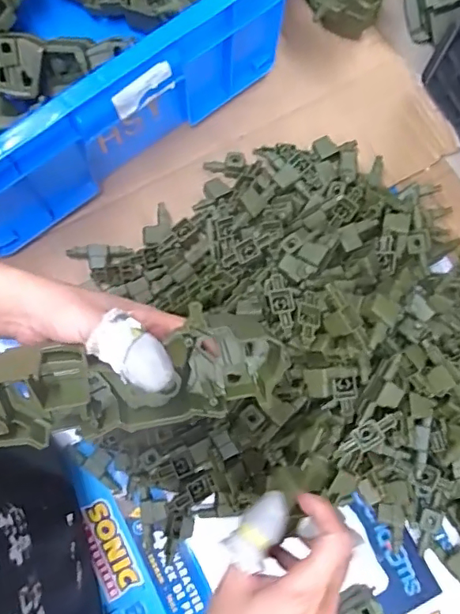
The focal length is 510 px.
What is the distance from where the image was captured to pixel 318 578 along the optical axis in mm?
266

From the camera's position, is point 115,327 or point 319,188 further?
point 319,188

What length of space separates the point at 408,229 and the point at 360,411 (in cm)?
18.9

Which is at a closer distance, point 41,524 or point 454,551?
point 41,524

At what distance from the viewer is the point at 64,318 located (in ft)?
0.966

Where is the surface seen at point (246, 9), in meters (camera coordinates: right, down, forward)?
(0.015, -0.269, 0.469)

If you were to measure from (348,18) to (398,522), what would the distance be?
526 millimetres

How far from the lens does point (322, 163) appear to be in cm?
55.6

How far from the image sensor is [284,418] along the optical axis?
0.427m

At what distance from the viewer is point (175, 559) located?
479 millimetres

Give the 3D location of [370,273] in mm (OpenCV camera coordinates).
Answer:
(130, -31, 479)

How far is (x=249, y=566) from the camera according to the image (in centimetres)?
28.0

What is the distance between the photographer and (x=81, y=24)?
604 mm

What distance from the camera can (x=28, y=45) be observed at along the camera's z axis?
1.693 feet

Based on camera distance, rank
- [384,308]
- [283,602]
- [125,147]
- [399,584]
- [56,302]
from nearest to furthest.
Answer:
1. [283,602]
2. [56,302]
3. [384,308]
4. [399,584]
5. [125,147]

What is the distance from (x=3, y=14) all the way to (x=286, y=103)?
319 mm

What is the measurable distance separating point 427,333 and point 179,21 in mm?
342

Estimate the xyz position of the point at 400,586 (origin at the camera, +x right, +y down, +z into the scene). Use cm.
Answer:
(16.2, 26.7, 48.0)

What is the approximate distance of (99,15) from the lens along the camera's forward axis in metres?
0.596

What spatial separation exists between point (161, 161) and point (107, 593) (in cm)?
45.1

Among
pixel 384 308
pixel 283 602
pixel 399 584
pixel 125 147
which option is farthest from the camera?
pixel 125 147

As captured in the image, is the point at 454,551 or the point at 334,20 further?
the point at 334,20

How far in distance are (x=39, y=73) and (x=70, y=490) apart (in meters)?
0.417
